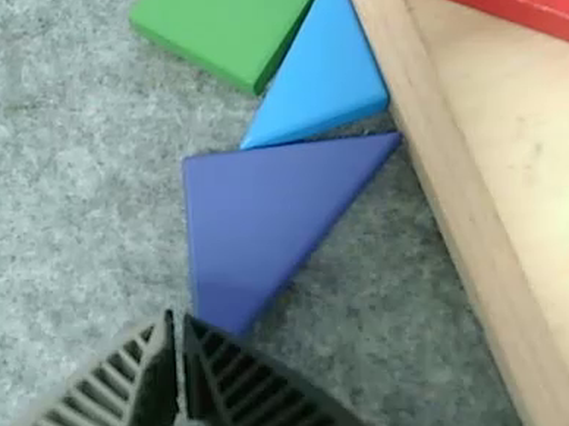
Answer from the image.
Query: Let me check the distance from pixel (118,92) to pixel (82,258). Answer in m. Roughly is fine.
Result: 0.04 meters
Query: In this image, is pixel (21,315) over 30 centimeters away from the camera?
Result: no
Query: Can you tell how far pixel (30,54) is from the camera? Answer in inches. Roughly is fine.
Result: 6 inches
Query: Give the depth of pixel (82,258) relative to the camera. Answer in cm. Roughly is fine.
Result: 15 centimeters
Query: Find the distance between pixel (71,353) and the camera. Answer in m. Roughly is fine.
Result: 0.14 meters
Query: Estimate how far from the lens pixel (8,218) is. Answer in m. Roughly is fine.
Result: 0.15 meters
